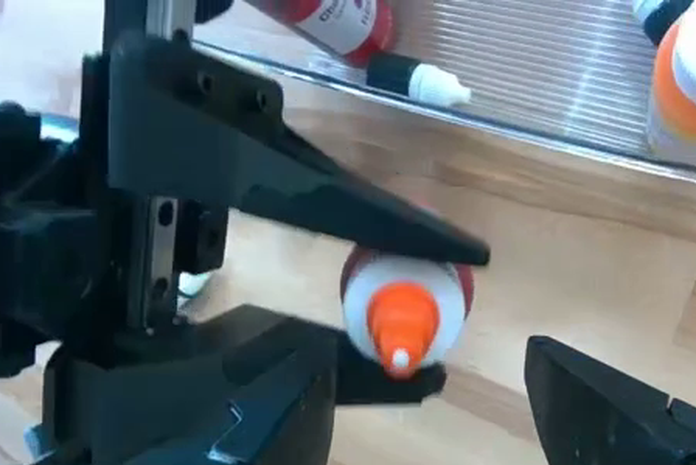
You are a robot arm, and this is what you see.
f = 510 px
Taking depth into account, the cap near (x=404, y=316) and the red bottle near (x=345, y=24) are 0.15m apart.
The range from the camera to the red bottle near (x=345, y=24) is 0.21m.
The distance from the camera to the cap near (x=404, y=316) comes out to 0.10m.
